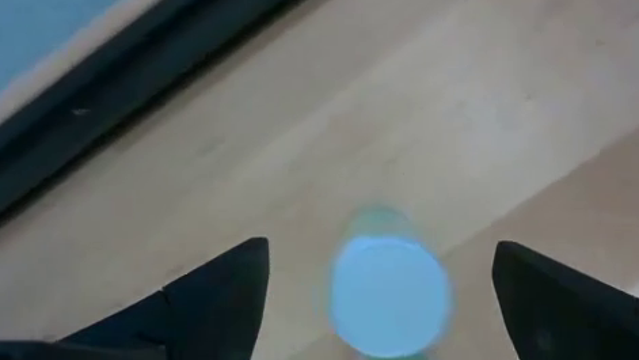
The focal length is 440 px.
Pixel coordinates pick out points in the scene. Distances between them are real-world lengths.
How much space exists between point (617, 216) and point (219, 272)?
136 mm

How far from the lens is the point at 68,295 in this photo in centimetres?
16.7

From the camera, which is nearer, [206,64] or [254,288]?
[254,288]

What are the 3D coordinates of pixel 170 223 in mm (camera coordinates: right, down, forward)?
(-53, 16, 160)

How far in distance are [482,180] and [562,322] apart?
80mm

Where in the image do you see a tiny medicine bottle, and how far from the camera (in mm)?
(390,303), 92 mm

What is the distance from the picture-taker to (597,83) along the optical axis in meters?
0.142

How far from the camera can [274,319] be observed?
0.525ft

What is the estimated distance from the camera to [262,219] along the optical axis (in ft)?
0.515

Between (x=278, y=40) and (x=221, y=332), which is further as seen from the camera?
(x=278, y=40)

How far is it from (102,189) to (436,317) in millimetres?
127

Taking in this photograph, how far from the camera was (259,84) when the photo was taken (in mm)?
153

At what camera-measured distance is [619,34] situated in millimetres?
140

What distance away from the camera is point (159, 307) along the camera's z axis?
0.233 ft

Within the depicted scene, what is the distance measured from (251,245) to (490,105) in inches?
3.74

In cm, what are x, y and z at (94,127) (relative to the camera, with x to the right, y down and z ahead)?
(-7.3, -1.7, 14.7)

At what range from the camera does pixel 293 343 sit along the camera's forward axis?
0.525ft
